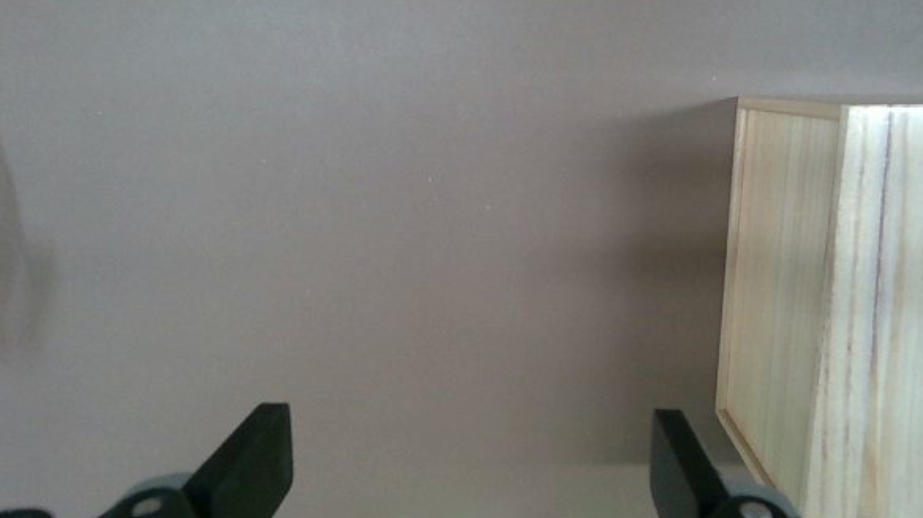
| lateral correction for the block | right |
| axial distance tip to the block | 27.1 centimetres |
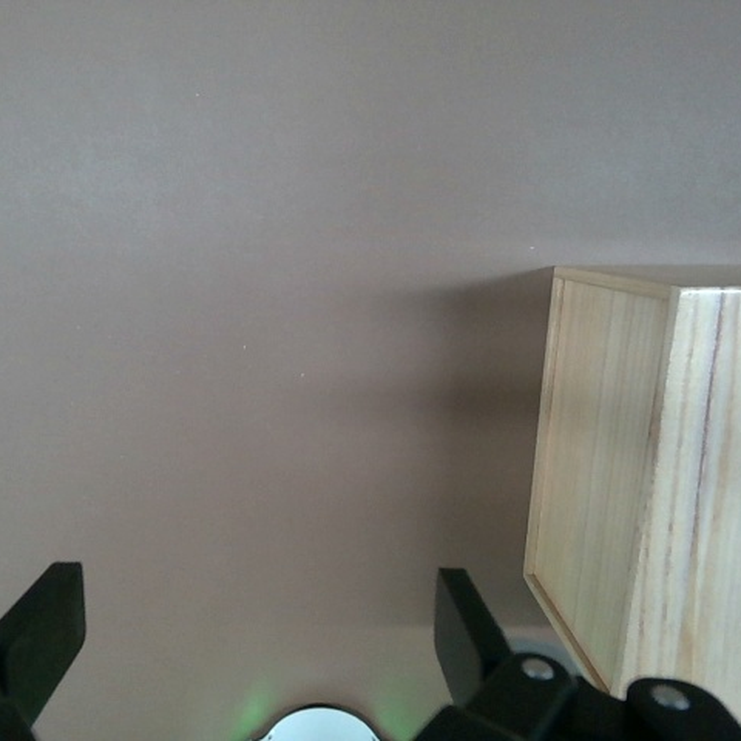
| lateral correction for the block | right |
| axial distance tip to the block | 26.3 centimetres |
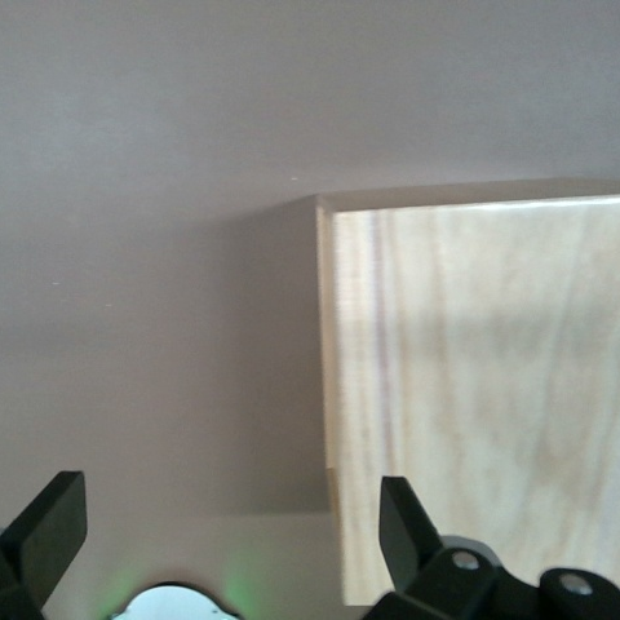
| lateral correction for the block | right |
| axial distance tip to the block | 19.9 centimetres |
